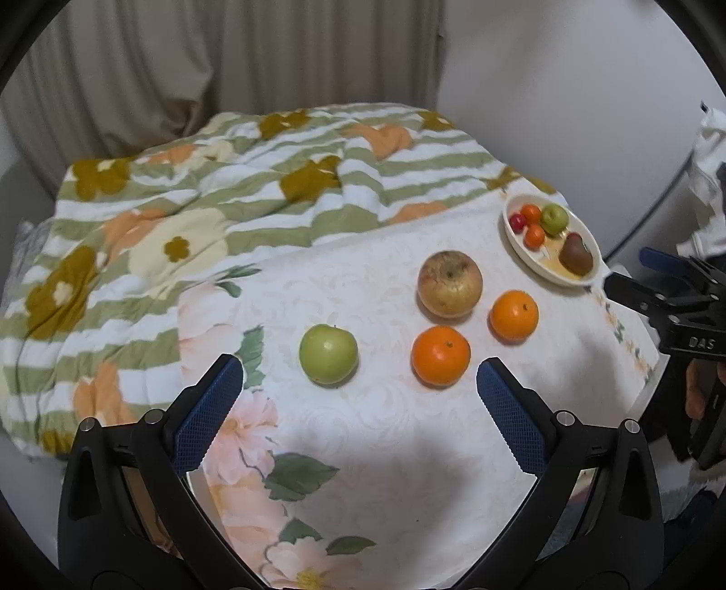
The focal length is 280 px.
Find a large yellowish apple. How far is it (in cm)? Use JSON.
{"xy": [449, 279], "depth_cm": 26.8}
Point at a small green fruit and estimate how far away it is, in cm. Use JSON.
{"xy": [329, 349], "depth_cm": 23.1}
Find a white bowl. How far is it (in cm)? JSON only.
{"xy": [533, 259], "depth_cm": 32.1}
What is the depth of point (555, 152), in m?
0.759
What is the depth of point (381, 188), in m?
0.711
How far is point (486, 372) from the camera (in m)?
0.101
